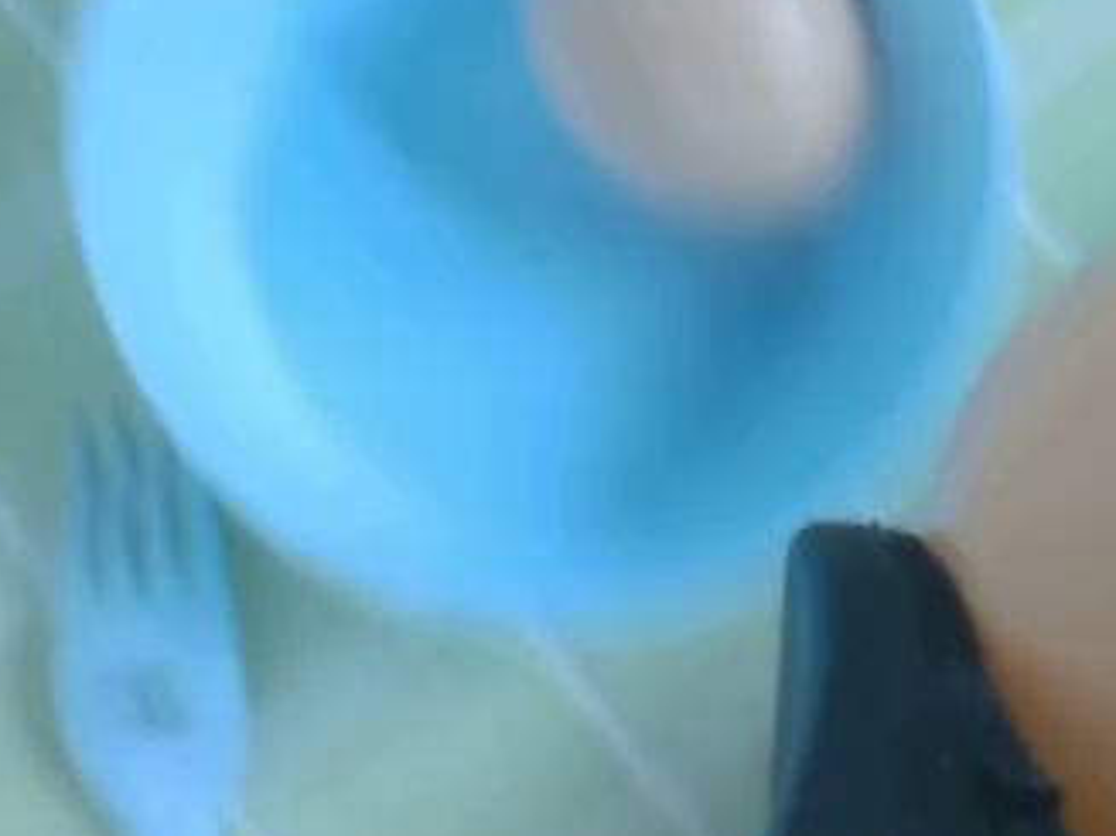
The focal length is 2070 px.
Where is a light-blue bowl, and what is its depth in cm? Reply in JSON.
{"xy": [493, 390], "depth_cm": 30.6}
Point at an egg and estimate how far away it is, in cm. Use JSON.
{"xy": [697, 25], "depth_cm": 27.6}
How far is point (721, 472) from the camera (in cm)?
29.0
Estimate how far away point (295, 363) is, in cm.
30.5
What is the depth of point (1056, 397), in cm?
10.8
